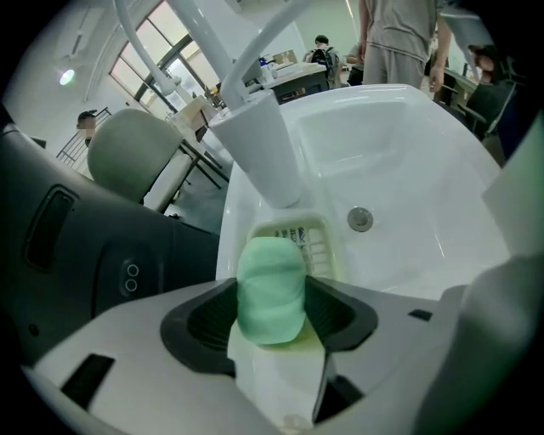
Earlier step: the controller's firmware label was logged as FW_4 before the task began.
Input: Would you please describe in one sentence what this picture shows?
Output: A wrist-mounted or hand-held gripper is at a white sink with a faucet, in a bright room with chairs, desks and several people in the background.
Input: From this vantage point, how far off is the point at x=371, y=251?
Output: Roughly 22.3cm.
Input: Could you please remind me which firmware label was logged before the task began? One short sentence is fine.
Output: The logged firmware label was FW_4.
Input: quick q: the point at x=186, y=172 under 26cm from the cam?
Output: nope
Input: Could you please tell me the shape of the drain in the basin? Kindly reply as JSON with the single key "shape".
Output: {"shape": "round"}
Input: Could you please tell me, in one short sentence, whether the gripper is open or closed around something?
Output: The gripper is closed around an object.
